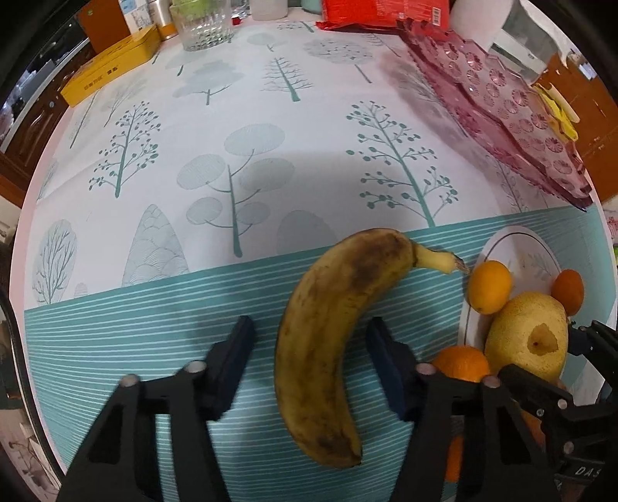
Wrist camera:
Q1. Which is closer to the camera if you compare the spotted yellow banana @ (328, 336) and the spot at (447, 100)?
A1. the spotted yellow banana @ (328, 336)

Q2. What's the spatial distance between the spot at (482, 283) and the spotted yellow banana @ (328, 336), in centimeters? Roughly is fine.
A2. 10 cm

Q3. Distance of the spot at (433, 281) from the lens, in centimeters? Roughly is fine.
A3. 14 cm

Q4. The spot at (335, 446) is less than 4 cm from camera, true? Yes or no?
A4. no

